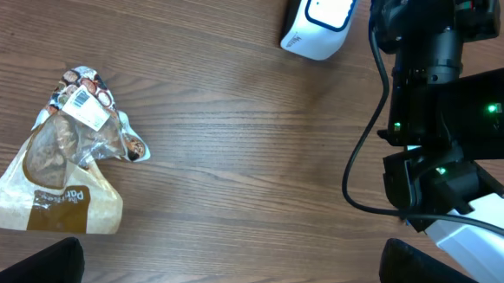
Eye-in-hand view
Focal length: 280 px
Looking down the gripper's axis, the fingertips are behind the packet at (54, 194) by 22 cm.
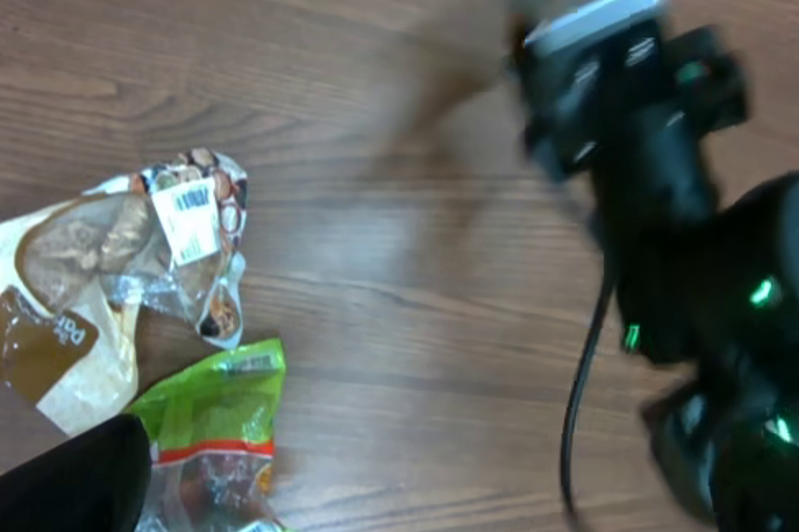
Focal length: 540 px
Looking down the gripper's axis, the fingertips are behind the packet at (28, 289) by 22 cm.
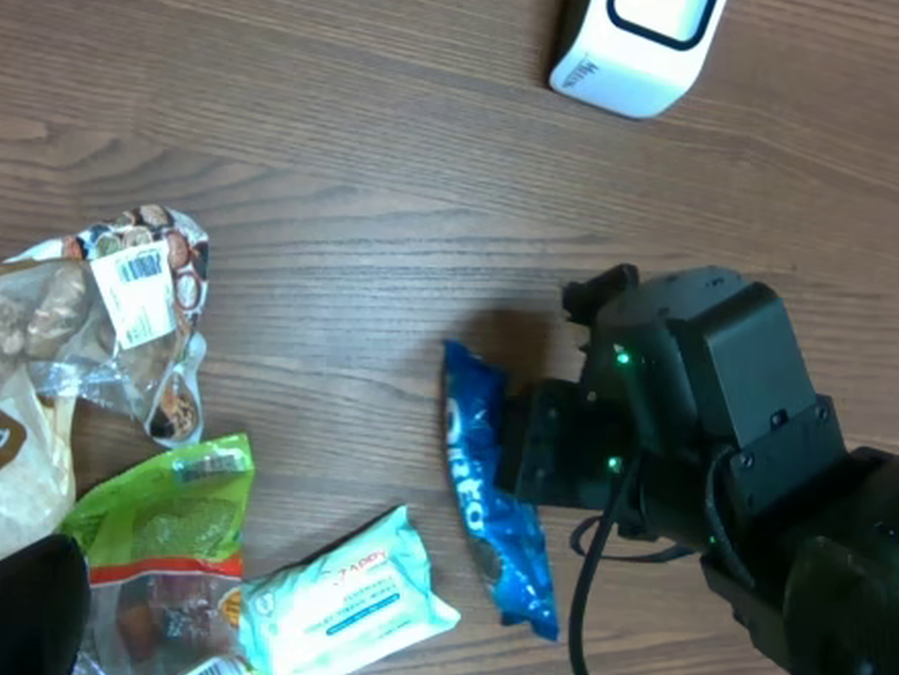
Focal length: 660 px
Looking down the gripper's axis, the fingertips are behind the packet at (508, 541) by 25 cm.
